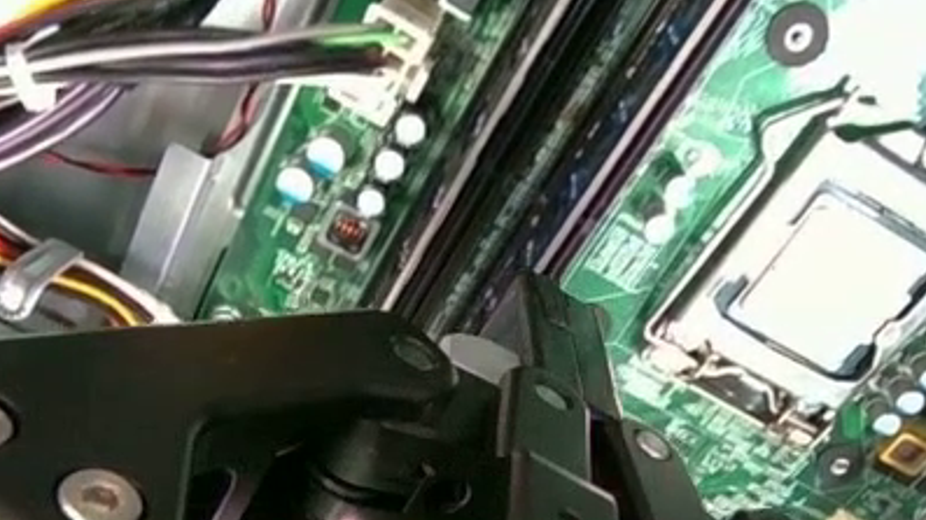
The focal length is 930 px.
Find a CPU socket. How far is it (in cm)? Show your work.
Position in the image: (854, 227)
Opposite edges: (749, 413), (909, 128)
Apparent size = √((909 - 749)² + (413 - 128)²) = 327 px
True size ≈ 7.2 cm
Depth = focal length · true size / apparent size = 930 · 7.2 / 327 = 20.5 cm
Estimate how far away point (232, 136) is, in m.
0.21
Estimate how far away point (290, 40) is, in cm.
14.6
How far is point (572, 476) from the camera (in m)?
0.10
